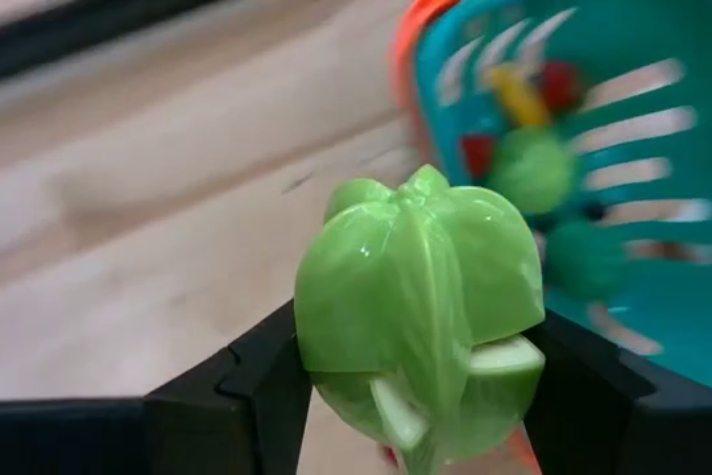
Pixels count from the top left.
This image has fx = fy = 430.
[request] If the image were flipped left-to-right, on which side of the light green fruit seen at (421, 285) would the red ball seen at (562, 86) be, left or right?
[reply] Left
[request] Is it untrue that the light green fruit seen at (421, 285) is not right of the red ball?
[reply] No
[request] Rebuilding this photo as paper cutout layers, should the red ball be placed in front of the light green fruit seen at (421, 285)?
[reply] No
